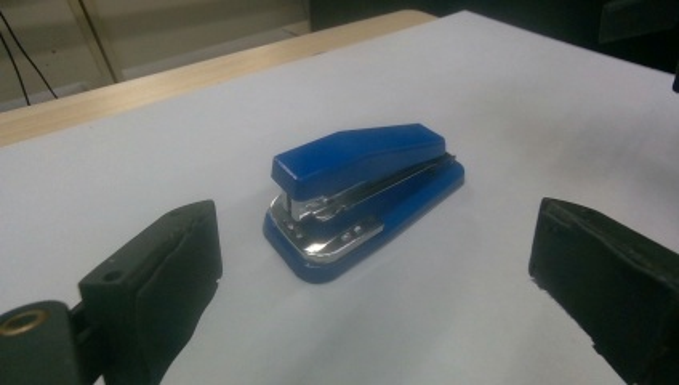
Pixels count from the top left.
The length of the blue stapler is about twelve centimetres.
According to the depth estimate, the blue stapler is eighteen centimetres from the camera.
